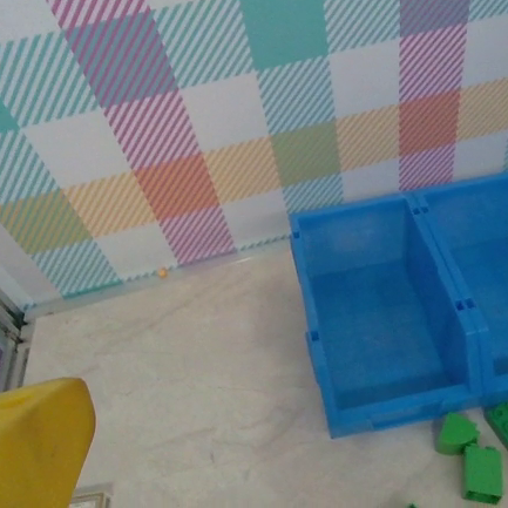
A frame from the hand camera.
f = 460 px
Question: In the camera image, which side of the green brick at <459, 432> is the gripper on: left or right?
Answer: Left

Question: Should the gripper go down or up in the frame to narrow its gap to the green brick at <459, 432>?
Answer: Down

